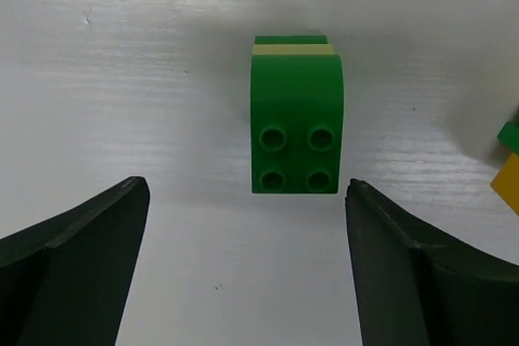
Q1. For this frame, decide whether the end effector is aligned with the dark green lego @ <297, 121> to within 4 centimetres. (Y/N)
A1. Y

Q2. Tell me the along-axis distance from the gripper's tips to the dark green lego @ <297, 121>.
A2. The dark green lego @ <297, 121> is 1.3 centimetres ahead.

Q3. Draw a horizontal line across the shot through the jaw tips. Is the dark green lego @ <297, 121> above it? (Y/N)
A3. Y.

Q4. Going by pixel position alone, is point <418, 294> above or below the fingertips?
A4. In the camera image, point <418, 294> is below the fingertips.

